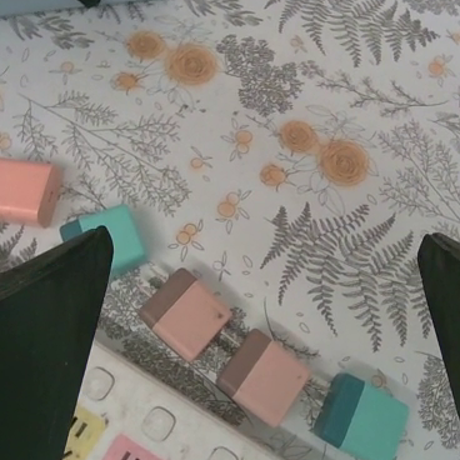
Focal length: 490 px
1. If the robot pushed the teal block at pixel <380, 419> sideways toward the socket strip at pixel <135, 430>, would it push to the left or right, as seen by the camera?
left
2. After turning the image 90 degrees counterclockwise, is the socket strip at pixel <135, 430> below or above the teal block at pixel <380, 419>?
below
